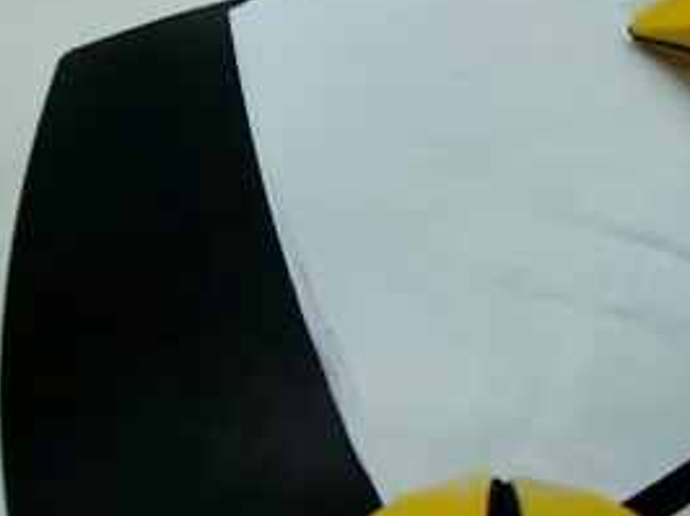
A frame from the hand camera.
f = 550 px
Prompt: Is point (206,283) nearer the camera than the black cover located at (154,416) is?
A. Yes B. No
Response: B

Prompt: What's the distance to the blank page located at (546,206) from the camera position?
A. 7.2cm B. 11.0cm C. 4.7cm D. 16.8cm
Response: D

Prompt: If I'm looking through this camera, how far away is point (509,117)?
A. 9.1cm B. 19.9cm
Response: B

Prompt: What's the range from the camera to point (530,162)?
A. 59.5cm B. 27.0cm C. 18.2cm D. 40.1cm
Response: C

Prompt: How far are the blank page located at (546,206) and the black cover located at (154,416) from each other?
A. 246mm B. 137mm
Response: B

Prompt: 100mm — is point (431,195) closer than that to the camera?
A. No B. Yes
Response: A

